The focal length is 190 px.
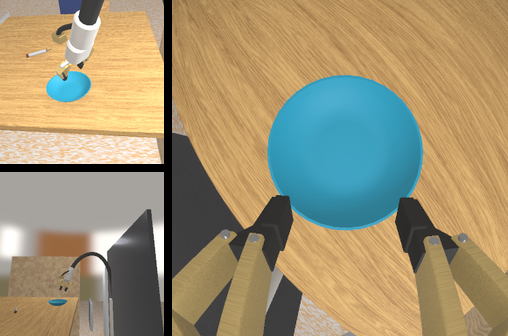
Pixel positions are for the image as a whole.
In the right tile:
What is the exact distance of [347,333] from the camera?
3.440 ft

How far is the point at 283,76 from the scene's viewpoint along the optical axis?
0.720 ft

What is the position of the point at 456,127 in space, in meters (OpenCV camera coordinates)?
(0.160, -0.057, 0.229)

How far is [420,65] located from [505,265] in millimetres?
388

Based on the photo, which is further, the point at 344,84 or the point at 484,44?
the point at 484,44

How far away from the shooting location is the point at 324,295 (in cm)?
22.0

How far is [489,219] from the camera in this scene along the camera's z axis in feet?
0.757

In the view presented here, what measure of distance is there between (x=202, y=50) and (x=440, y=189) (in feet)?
1.367

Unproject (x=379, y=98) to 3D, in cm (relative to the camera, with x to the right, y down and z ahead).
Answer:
(4.4, -7.8, 20.3)

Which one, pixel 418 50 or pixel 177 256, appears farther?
pixel 177 256

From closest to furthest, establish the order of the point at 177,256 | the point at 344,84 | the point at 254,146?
1. the point at 344,84
2. the point at 254,146
3. the point at 177,256

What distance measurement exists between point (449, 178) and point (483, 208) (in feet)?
0.283

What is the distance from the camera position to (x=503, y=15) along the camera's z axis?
0.240 m

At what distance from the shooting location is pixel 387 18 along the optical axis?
0.742 feet

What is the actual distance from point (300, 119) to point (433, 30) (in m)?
0.259

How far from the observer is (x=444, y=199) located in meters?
0.227

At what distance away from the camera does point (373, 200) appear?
209 mm
